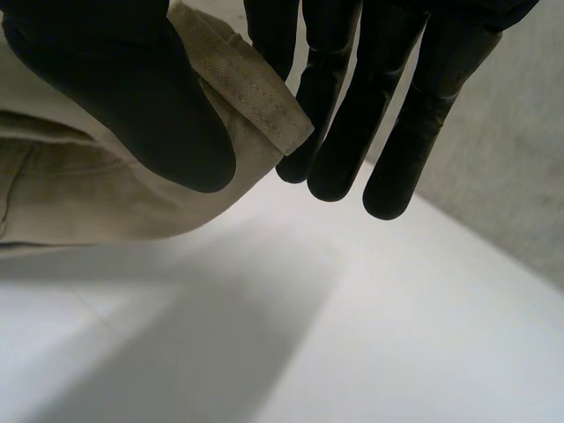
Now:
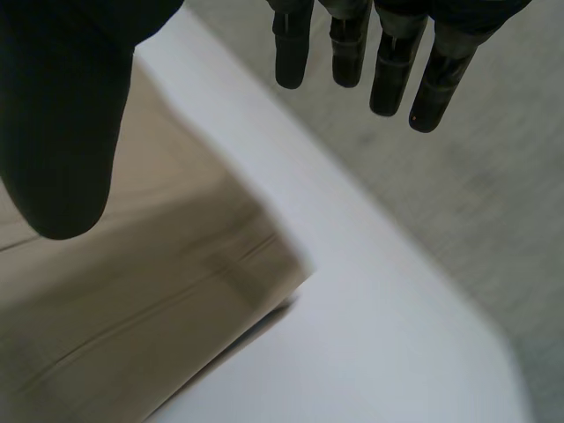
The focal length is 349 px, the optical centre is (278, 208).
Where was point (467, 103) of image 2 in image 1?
[527, 90]
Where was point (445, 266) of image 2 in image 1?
[537, 267]
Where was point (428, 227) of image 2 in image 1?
[508, 229]
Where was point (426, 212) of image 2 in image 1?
[503, 213]
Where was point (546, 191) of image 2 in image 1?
out of view
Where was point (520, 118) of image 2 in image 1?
out of view
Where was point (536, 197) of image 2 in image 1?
out of view
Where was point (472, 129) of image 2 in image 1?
[539, 116]
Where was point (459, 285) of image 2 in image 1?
[559, 285]
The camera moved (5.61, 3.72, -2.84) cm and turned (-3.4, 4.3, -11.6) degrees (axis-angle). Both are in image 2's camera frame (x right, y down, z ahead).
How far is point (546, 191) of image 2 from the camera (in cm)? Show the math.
Same point in image 1: out of view, so can't triangulate
Depth by eye: about 55.3 cm
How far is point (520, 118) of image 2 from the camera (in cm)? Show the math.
Same point in image 1: out of view, so can't triangulate
Depth by eye: about 53.4 cm
